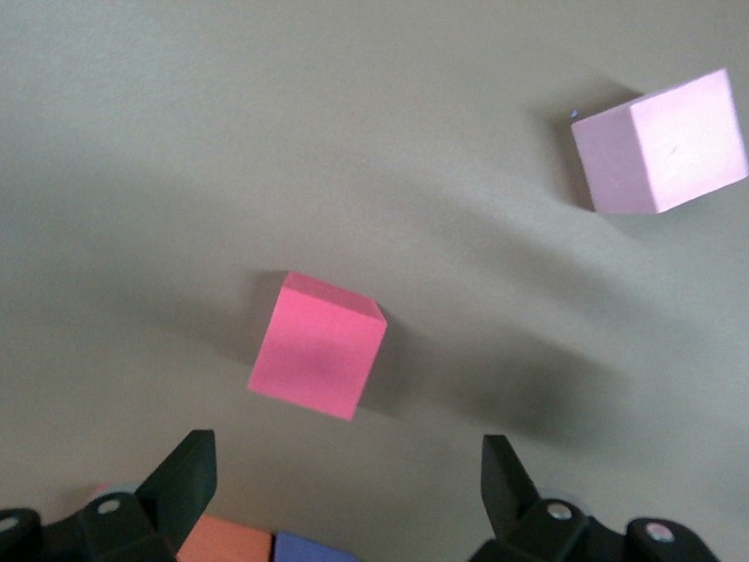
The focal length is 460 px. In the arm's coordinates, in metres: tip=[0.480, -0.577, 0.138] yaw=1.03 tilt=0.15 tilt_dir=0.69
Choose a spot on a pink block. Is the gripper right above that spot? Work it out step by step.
Pink block: pixel (664, 149)
Where the gripper would land: (337, 380)
Gap right in the picture ≈ 0.186 m
Gap up in the picture ≈ 0.122 m
Picture right, in the arm's axes = (cos(yaw), sin(yaw)) = (cos(1.03), sin(1.03)) = (0.515, 0.857)
Picture up, in the arm's axes = (-sin(yaw), cos(yaw)) = (-0.857, 0.515)
Move = gap right * picture right + gap up * picture up = 0.186 * (0.515, 0.857) + 0.122 * (-0.857, 0.515) = (-0.009, 0.222) m
Goal = tip + move = (0.480, -0.577) + (-0.009, 0.222) = (0.471, -0.355) m
Length of the move = sqrt((-0.009)^2 + 0.222^2) = 0.222 m
Lined up (within 0.02 m)? 0.222 >= 0.02, so no
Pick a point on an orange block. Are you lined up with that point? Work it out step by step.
Orange block: pixel (217, 539)
Where the gripper would land: (337, 380)
Gap right in the picture ≈ -0.080 m
Gap up in the picture ≈ -0.117 m
Picture right, in the arm's axes = (cos(yaw), sin(yaw)) = (cos(1.03), sin(1.03)) = (0.515, 0.857)
Picture up, in the arm's axes = (-sin(yaw), cos(yaw)) = (-0.857, 0.515)
Move = gap right * picture right + gap up * picture up = -0.080 * (0.515, 0.857) + (-0.117) * (-0.857, 0.515) = (0.059, -0.129) m
Goal = tip + move = (0.480, -0.577) + (0.059, -0.129) = (0.539, -0.706) m
Length of the move = sqrt(0.059^2 + (-0.129)^2) = 0.142 m
Lined up (within 0.02 m)? 0.142 >= 0.02, so no
